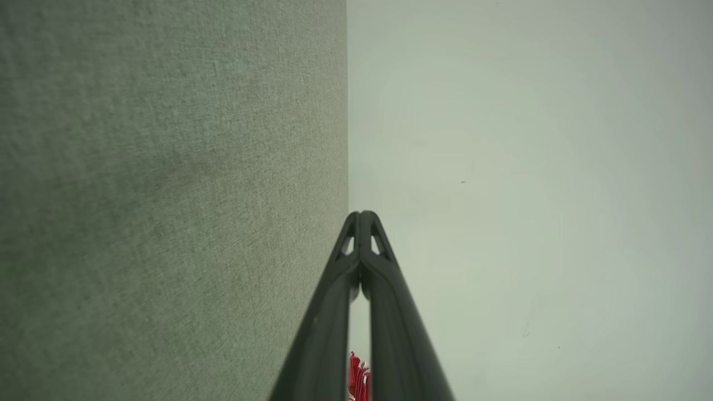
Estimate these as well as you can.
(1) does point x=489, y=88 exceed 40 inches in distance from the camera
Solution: no
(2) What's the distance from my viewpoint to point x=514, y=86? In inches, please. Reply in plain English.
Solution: The distance from the camera to point x=514, y=86 is 16.4 inches.
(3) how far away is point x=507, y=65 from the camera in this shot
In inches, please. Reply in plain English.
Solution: By my estimate, point x=507, y=65 is 16.2 inches from the camera.
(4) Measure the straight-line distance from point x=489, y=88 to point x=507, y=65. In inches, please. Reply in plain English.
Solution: Point x=489, y=88 and point x=507, y=65 are 1.6 inches apart.
